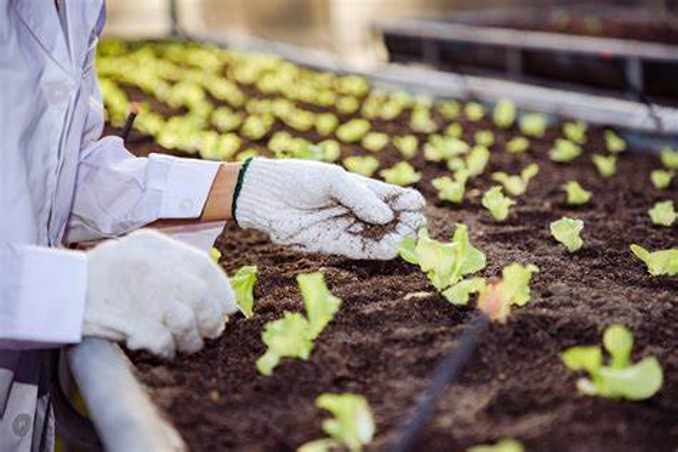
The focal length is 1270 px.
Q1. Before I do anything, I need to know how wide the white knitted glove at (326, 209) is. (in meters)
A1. 0.09 m

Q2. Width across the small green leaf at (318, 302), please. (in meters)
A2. 0.03 m

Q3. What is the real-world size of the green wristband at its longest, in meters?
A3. 0.07 m

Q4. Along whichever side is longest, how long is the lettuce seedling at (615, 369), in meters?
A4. 0.08 m

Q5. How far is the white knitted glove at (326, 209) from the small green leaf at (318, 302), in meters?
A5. 0.20 m

